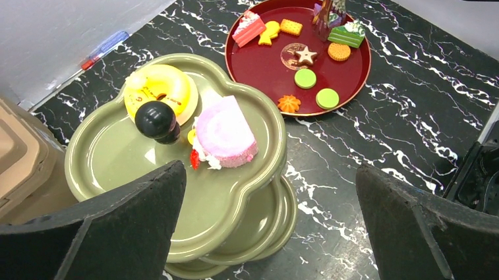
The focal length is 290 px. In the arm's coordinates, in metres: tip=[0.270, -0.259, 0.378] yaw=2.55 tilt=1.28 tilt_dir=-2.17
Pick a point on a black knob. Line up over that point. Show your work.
Black knob: pixel (157, 126)
Where the gripper would land: (262, 215)
Offset right in the image ≈ -0.081 m
Offset up in the image ≈ 0.043 m
Image right, in the arm's axes = (cos(yaw), sin(yaw)) = (cos(2.55), sin(2.55)) = (-0.830, 0.558)
Image up, in the arm's axes = (-sin(yaw), cos(yaw)) = (-0.558, -0.830)
Move = offset right * image right + offset up * image up = -0.081 * (-0.830, 0.558) + 0.043 * (-0.558, -0.830) = (0.043, -0.081) m
Target = tip + move = (0.270, -0.259) + (0.043, -0.081) = (0.313, -0.340) m
Distance to move = sqrt(0.043^2 + (-0.081)^2) = 0.092 m
Lined up already (within 0.02 m)? 0.092 >= 0.02, so no
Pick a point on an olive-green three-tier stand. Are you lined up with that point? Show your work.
Olive-green three-tier stand: pixel (237, 217)
Where the gripper would land: (262, 215)
Offset right in the image ≈ -0.023 m
Offset up in the image ≈ -0.014 m
Image right, in the arm's axes = (cos(yaw), sin(yaw)) = (cos(2.55), sin(2.55)) = (-0.830, 0.558)
Image up, in the arm's axes = (-sin(yaw), cos(yaw)) = (-0.558, -0.830)
Move = offset right * image right + offset up * image up = -0.023 * (-0.830, 0.558) + (-0.014) * (-0.558, -0.830) = (0.027, -0.001) m
Target = tip + move = (0.270, -0.259) + (0.027, -0.001) = (0.297, -0.260) m
Distance to move = sqrt(0.027^2 + (-0.001)^2) = 0.027 m
Lined up (within 0.02 m)? 0.027 >= 0.02, so no
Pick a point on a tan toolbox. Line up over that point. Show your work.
Tan toolbox: pixel (22, 192)
Where the gripper would land: (262, 215)
Offset right in the image ≈ -0.283 m
Offset up in the image ≈ 0.020 m
Image right, in the arm's axes = (cos(yaw), sin(yaw)) = (cos(2.55), sin(2.55)) = (-0.830, 0.558)
Image up, in the arm's axes = (-sin(yaw), cos(yaw)) = (-0.558, -0.830)
Move = offset right * image right + offset up * image up = -0.283 * (-0.830, 0.558) + 0.020 * (-0.558, -0.830) = (0.224, -0.175) m
Target = tip + move = (0.270, -0.259) + (0.224, -0.175) = (0.494, -0.434) m
Distance to move = sqrt(0.224^2 + (-0.175)^2) = 0.284 m
Lined up already (within 0.02 m)? 0.284 >= 0.02, so no
